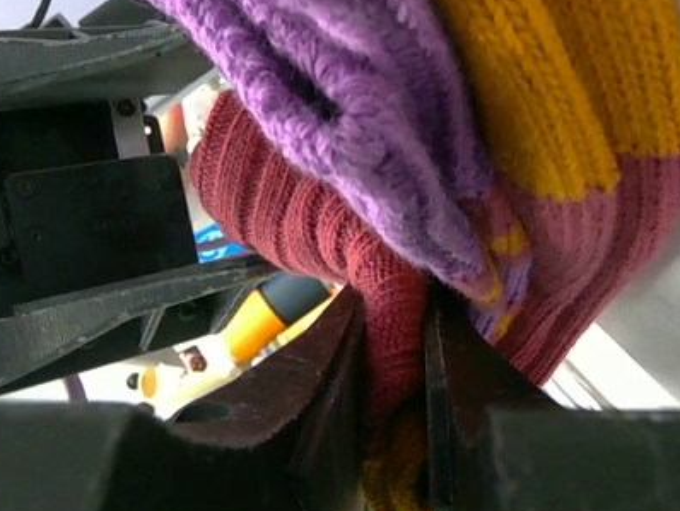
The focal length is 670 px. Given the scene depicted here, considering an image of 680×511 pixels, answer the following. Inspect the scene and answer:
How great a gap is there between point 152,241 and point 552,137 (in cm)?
15.7

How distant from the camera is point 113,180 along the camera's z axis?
217mm

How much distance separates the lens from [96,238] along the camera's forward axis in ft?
0.708

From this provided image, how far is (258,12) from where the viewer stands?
3.75 inches

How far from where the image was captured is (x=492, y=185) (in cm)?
11.3

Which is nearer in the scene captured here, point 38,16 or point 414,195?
point 414,195

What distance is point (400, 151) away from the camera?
97mm

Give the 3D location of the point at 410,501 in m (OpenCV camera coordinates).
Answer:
(0.013, 0.044, 0.122)

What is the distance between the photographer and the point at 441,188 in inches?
4.14

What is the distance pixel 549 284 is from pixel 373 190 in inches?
1.89

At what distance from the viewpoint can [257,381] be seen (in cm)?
8.8

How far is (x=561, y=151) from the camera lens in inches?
3.77

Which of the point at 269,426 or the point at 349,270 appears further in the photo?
the point at 349,270

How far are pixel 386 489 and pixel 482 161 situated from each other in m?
0.060

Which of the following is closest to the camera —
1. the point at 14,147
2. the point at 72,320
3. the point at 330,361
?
the point at 330,361

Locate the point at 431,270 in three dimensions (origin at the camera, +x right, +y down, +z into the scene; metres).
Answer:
(0.017, 0.003, 0.125)

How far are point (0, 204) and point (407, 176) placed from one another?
150 mm

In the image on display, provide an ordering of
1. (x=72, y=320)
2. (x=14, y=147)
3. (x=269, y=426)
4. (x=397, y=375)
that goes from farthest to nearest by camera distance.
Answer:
(x=14, y=147) > (x=72, y=320) > (x=397, y=375) > (x=269, y=426)

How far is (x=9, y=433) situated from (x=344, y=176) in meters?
0.067

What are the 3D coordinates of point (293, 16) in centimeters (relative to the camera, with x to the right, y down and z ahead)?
(-0.7, -3.4, 9.4)

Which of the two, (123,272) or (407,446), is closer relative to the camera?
(407,446)

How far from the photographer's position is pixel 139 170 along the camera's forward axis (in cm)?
22.0

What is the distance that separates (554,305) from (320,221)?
5.0 centimetres
